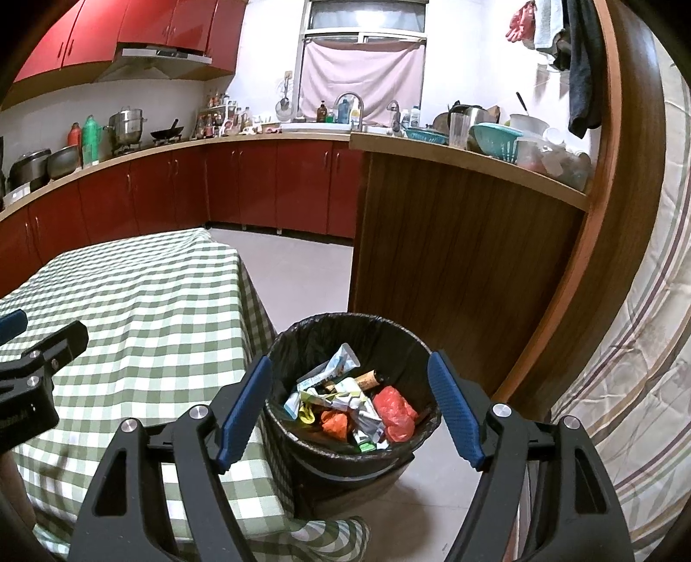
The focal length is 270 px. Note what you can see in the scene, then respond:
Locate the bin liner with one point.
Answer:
(406, 333)

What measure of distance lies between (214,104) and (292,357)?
2533mm

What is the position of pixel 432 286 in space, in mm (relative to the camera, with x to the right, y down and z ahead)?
(206, -13, 640)

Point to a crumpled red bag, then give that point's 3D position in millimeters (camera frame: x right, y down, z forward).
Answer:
(395, 412), at (55, 145, 293)

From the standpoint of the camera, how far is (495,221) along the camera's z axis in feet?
1.70

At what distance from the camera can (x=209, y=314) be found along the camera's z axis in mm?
264

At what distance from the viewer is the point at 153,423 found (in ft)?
0.49

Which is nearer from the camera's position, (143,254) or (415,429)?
(415,429)

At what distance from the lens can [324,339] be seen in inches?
14.91

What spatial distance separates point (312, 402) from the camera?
33.4 centimetres

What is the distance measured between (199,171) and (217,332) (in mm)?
1969

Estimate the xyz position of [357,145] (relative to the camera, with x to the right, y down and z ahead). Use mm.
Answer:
(16, -295, 481)

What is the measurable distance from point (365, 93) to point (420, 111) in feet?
1.59

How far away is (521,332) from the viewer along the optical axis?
0.64 m

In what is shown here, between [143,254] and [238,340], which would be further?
[143,254]

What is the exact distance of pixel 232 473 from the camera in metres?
0.13

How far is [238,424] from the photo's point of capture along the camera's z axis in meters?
0.07

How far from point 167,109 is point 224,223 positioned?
1203mm

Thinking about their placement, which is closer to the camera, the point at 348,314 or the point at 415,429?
the point at 415,429
